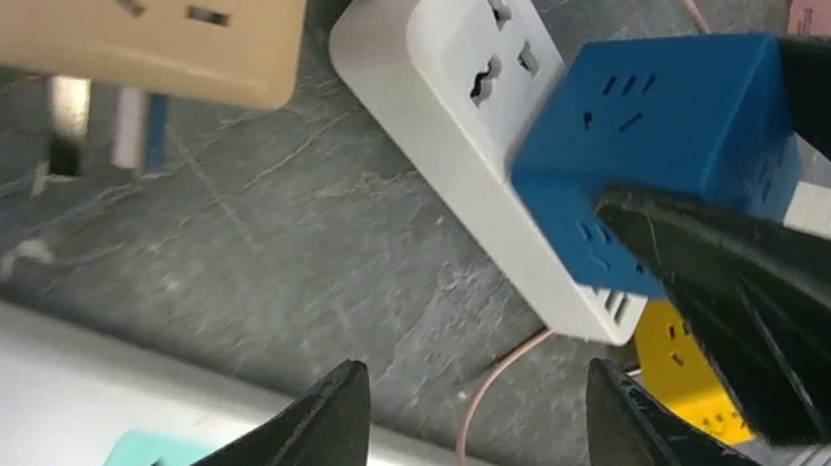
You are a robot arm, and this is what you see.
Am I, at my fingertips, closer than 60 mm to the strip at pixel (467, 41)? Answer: No
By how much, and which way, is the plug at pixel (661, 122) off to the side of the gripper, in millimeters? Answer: Right: 50 mm
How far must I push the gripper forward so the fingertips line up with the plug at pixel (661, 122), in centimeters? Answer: About 7.1 cm
